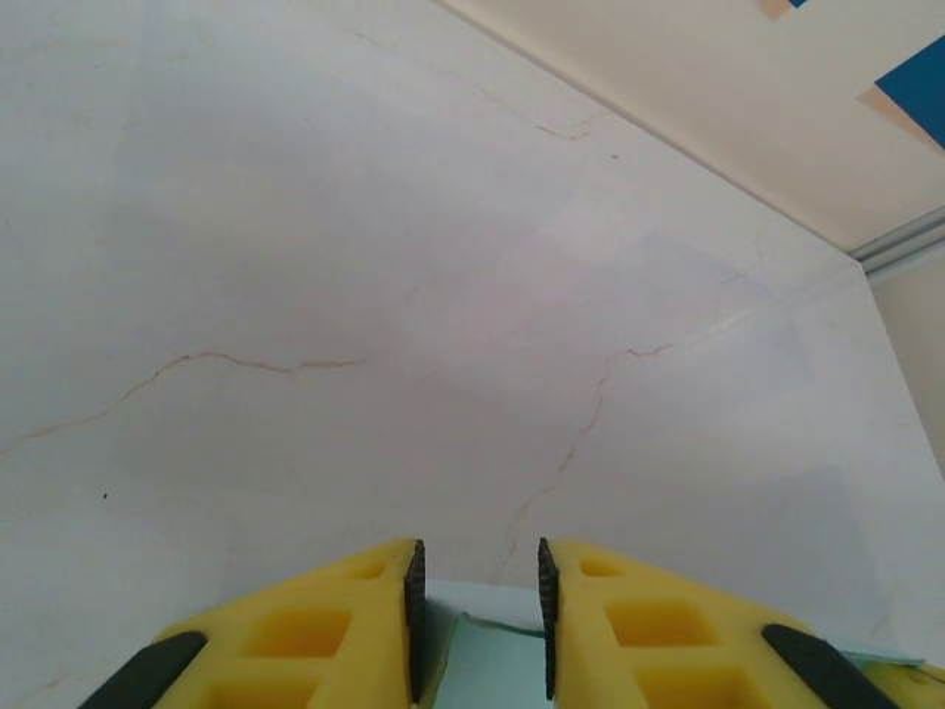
<question>Say how far the tool tip is from the thin brownish crack seen at (40, 432).</question>
<answer>Approximately 16.1 centimeters.</answer>
